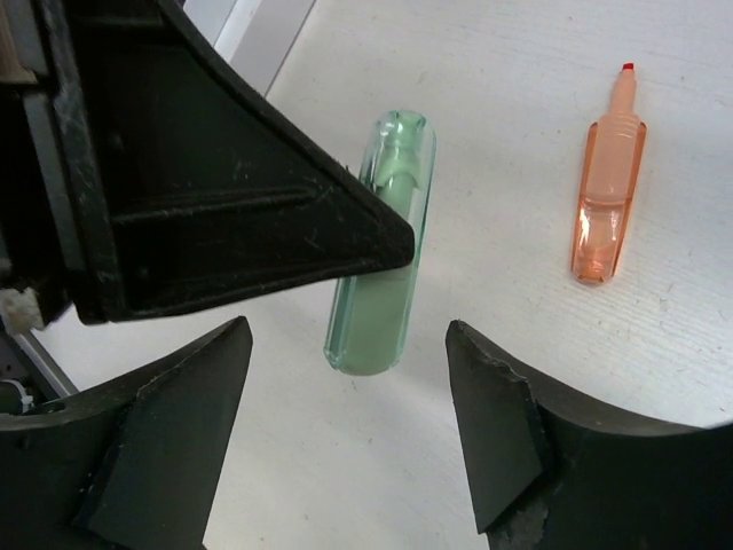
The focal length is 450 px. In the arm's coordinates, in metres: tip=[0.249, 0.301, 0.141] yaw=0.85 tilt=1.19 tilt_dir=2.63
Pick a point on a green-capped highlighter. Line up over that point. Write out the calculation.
Green-capped highlighter: at (370, 314)
Where the gripper would land: (347, 331)
Gap right in the picture: about 0.013 m
Gap up in the picture: about 0.003 m
Picture right, in the arm's axes = (cos(yaw), sin(yaw)) = (cos(0.85), sin(0.85)) = (0.660, 0.751)
Picture up, in the arm's axes = (-sin(yaw), cos(yaw)) = (-0.751, 0.660)
Move = gap right * picture right + gap up * picture up = 0.013 * (0.660, 0.751) + 0.003 * (-0.751, 0.660) = (0.006, 0.012) m
Goal = tip + move = (0.249, 0.301) + (0.006, 0.012) = (0.255, 0.313) m
Distance to move = sqrt(0.006^2 + 0.012^2) = 0.013 m
Lined up before the move (within 0.02 m)? 0.013 < 0.02, so yes
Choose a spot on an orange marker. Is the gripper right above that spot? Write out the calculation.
Orange marker: at (614, 148)
Where the gripper would land: (347, 331)
Gap right in the picture: about 0.092 m
Gap up in the picture: about 0.100 m
Picture right, in the arm's axes = (cos(yaw), sin(yaw)) = (cos(0.85), sin(0.85)) = (0.660, 0.751)
Picture up, in the arm's axes = (-sin(yaw), cos(yaw)) = (-0.751, 0.660)
Move = gap right * picture right + gap up * picture up = 0.092 * (0.660, 0.751) + 0.100 * (-0.751, 0.660) = (-0.014, 0.135) m
Goal = tip + move = (0.249, 0.301) + (-0.014, 0.135) = (0.235, 0.436) m
Distance to move = sqrt((-0.014)^2 + 0.135^2) = 0.136 m
Lined up (within 0.02 m)? 0.136 >= 0.02, so no
